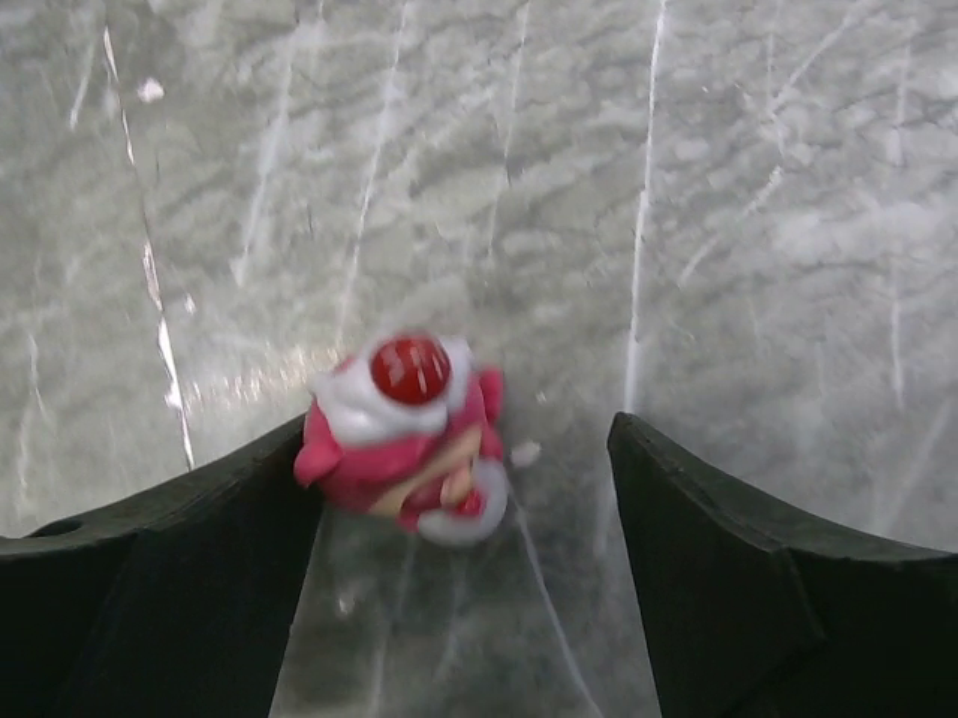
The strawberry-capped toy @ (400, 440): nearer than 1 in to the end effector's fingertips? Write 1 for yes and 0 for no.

0

